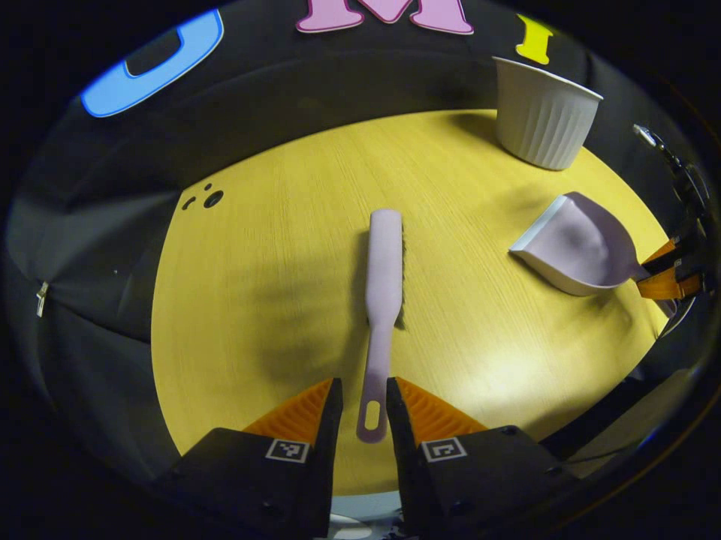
How far is the yellow worktop at (266,299) from where the picture was taken?
30 cm

Guess how far the broom at (384,299) is from the lens.
19 cm

Let me check the distance from the broom at (384,299) to the yellow worktop at (266,299).
18 cm

What's the depth of the point at (306,308) in this frame?
28 cm

